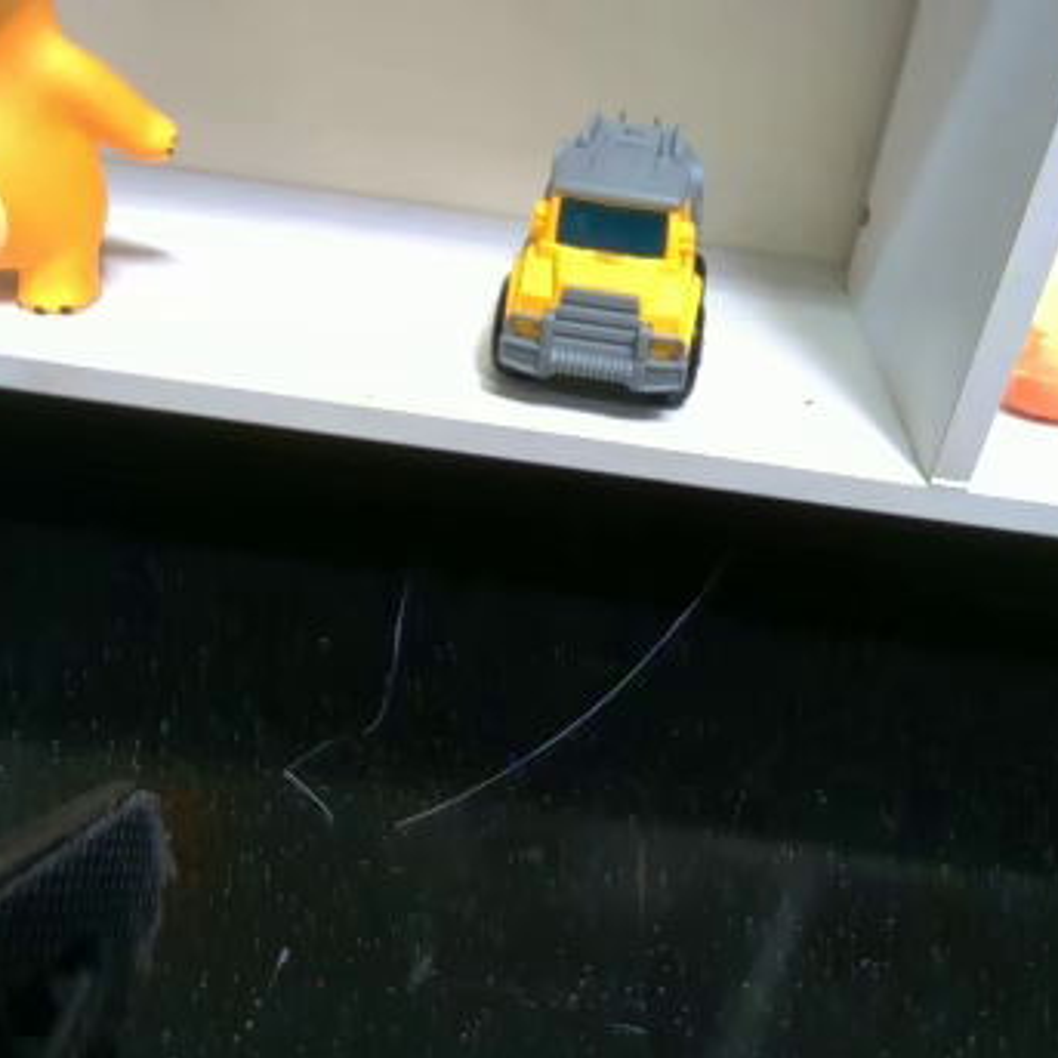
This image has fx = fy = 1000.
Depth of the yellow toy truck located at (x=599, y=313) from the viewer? ~29.6 cm.
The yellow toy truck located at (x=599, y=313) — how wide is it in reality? ~5.6 cm.
